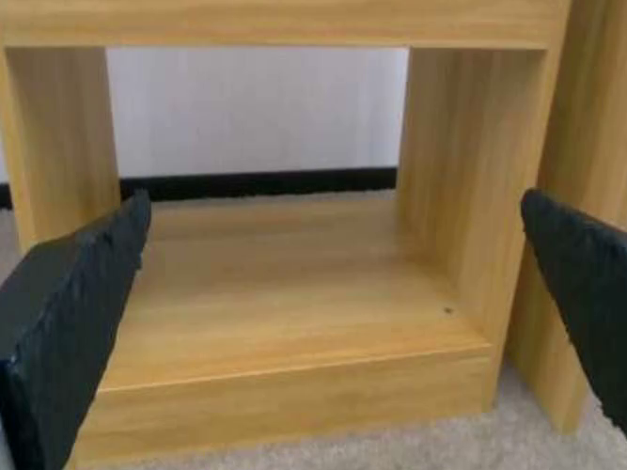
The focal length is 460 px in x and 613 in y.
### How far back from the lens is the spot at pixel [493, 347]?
From where the picture was taken, the spot at pixel [493, 347] is about 63.4 centimeters away.

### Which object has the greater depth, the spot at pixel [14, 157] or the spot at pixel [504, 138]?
Between the spot at pixel [14, 157] and the spot at pixel [504, 138], the more distant from the lens is the spot at pixel [504, 138].

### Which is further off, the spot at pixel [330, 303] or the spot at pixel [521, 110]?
Between the spot at pixel [330, 303] and the spot at pixel [521, 110], the object deeper in the scene is the spot at pixel [330, 303].

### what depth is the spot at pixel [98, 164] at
The spot at pixel [98, 164] has a depth from the camera of 70.1 centimeters.

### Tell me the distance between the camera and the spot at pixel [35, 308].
From where the picture was taken, the spot at pixel [35, 308] is about 7.6 centimeters away.

